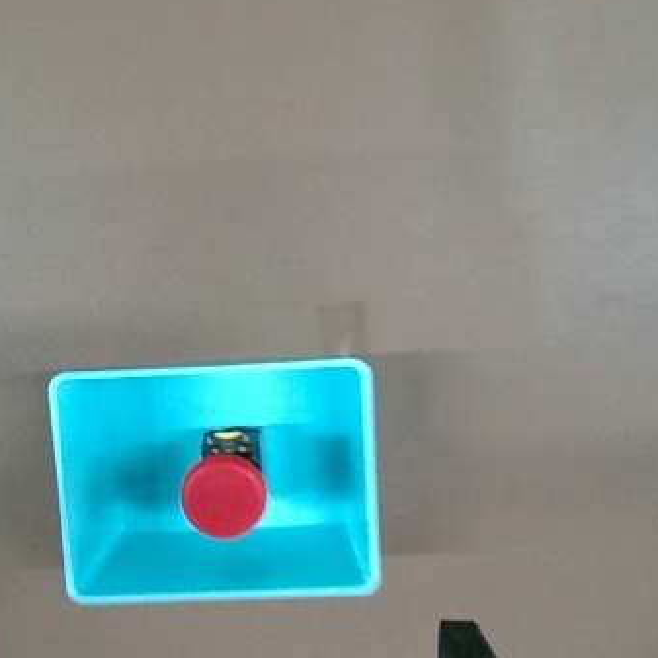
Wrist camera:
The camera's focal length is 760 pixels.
The red button @ (225,489) is approximately 4 centimeters in width.
From the viewpoint of this photo, the red button @ (225,489) is 33 centimeters away.
